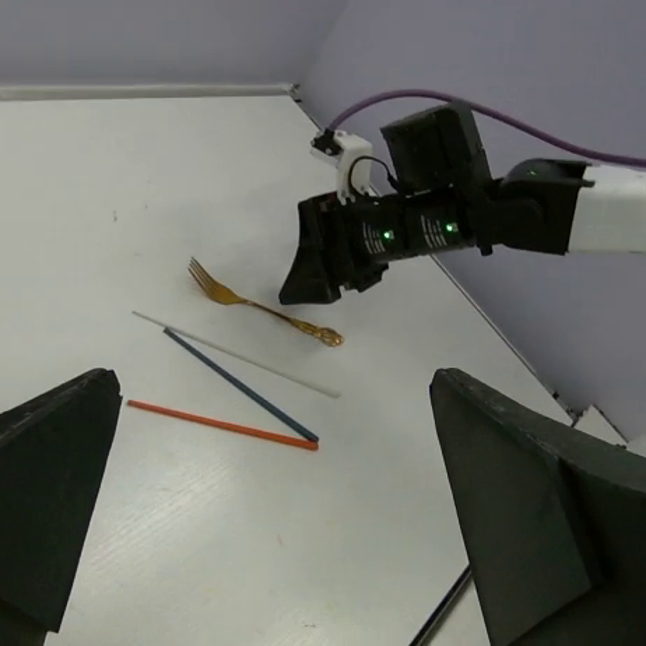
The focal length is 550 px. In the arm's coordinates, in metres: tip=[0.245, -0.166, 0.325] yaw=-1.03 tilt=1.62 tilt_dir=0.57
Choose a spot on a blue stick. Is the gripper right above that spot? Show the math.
Blue stick: pixel (280, 414)
Going straight down, the gripper lands at: (74, 630)
Offset right in the image ≈ 0.144 m
Offset up in the image ≈ 0.204 m
Image right, in the arm's axes = (cos(yaw), sin(yaw)) = (cos(-1.03), sin(-1.03)) = (0.515, -0.857)
Image up, in the arm's axes = (-sin(yaw), cos(yaw)) = (0.857, 0.515)
Move = offset right · image right + offset up · image up = 0.144 · (0.515, -0.857) + 0.204 · (0.857, 0.515) = (0.249, -0.018) m
Target = tip + move = (0.245, -0.166) + (0.249, -0.018) = (0.494, -0.184) m
Distance to move = √(0.249² + (-0.018)²) = 0.250 m
Lined up (within 0.02 m)? 0.250 ≥ 0.02, so no
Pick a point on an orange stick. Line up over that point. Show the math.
Orange stick: pixel (305, 443)
Going straight down, the gripper lands at: (74, 630)
Offset right in the image ≈ 0.172 m
Offset up in the image ≈ 0.179 m
Image right, in the arm's axes = (cos(yaw), sin(yaw)) = (cos(-1.03), sin(-1.03)) = (0.515, -0.857)
Image up, in the arm's axes = (-sin(yaw), cos(yaw)) = (0.857, 0.515)
Move = offset right · image right + offset up · image up = 0.172 · (0.515, -0.857) + 0.179 · (0.857, 0.515) = (0.242, -0.055) m
Target = tip + move = (0.245, -0.166) + (0.242, -0.055) = (0.487, -0.221) m
Distance to move = √(0.242² + (-0.055)²) = 0.248 m
Lined up already (within 0.02 m)? 0.248 ≥ 0.02, so no
